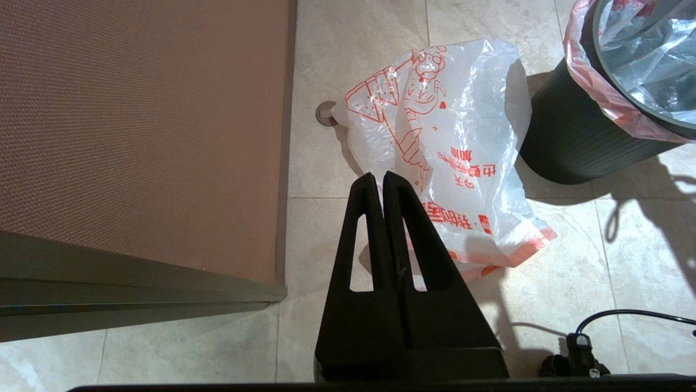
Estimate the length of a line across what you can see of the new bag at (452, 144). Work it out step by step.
Real size ≈ 40.6 cm
Edge pixels: (401, 58), (522, 262)
Size in pixels = √((522 - 401)² + (262 - 58)²) = 237 px
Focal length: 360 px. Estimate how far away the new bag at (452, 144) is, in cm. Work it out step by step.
Distance from the camera = focal length × real size / size in pixels = 360 × 40.6 / 237 = 61.7 cm
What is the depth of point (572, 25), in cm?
48.4
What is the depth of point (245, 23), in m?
0.497
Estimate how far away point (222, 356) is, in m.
0.615
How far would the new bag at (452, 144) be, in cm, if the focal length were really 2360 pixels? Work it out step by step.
Distance from the camera = focal length × real size / size in pixels = 2360 × 40.6 / 237 = 404.3 cm
